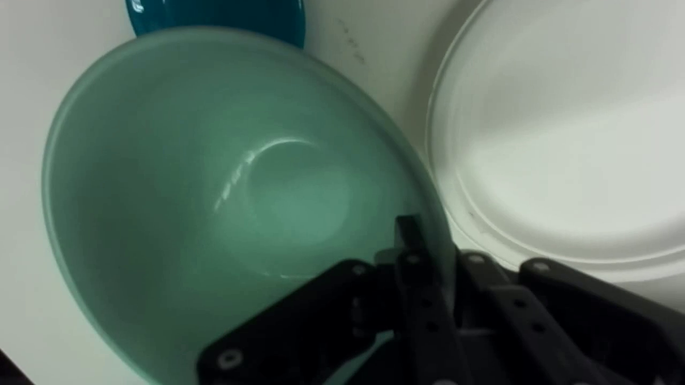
Is pixel <645, 203> farther from the camera than pixel <106, 283>?
1. Yes
2. No
1. Yes
How far is pixel <106, 283> located from pixel <413, 89>?
1. 16.8 centimetres
2. 25.7 centimetres
1. 16.8 centimetres
What's the camera depth reading for pixel <344, 206>?
1. 11.1 centimetres
2. 3.3 centimetres
3. 6.1 centimetres
4. 20.3 centimetres
4. 20.3 centimetres
ok so pixel <522, 241> and pixel <587, 41>, which one is further away from the camera in this shot
1. pixel <587, 41>
2. pixel <522, 241>
2. pixel <522, 241>
